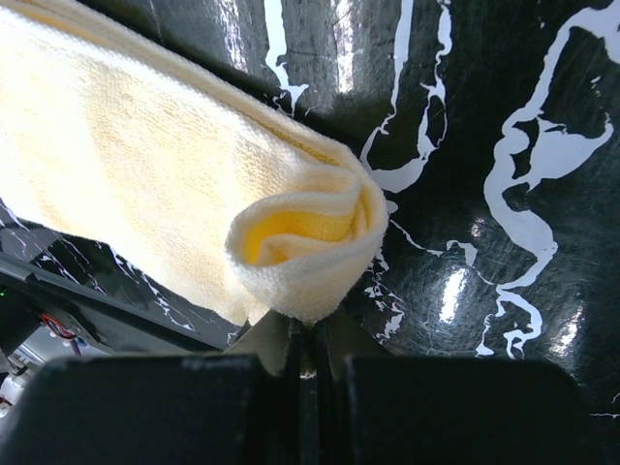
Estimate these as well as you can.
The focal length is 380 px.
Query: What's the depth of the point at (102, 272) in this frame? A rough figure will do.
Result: 30 centimetres
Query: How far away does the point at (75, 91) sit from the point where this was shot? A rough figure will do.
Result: 14 centimetres
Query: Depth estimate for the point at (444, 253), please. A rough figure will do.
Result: 13 centimetres
